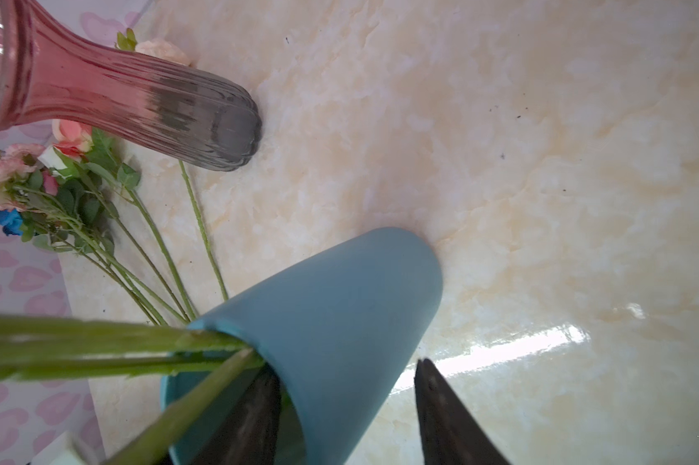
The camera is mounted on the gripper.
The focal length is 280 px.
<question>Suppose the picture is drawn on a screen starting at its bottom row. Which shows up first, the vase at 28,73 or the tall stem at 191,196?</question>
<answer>the tall stem</answer>
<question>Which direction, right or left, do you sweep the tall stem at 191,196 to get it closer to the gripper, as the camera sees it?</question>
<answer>right</answer>
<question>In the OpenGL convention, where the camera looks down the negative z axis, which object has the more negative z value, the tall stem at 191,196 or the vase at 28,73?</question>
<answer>the tall stem</answer>
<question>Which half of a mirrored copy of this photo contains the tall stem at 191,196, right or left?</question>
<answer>right</answer>
